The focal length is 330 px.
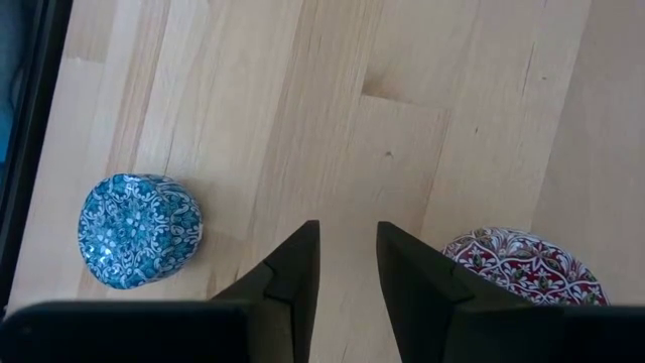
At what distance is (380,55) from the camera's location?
16.7 centimetres

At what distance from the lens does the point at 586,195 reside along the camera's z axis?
0.139 meters

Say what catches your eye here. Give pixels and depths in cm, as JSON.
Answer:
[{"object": "red mosaic holder", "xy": [524, 267], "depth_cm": 11.4}, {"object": "blue mosaic holder", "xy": [139, 231], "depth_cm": 16.3}]

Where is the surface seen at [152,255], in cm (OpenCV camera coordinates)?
(-8.4, 3.7, 16.1)

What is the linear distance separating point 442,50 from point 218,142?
130 millimetres

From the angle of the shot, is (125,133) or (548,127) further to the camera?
(125,133)

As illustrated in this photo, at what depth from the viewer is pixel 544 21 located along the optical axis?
0.147m

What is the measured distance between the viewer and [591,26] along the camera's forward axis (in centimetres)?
14.2

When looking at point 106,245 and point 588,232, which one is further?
point 106,245

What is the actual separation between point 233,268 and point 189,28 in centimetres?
14.8

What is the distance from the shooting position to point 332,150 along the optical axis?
0.561 ft

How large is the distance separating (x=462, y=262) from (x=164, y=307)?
111 mm

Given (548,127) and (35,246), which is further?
(35,246)

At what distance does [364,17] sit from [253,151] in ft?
0.304

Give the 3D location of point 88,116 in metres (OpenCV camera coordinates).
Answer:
(-0.159, -0.044, 0.220)

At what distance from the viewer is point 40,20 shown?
0.238 metres

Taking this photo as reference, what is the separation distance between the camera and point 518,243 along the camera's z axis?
116 mm

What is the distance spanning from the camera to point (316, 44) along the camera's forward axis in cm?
17.7
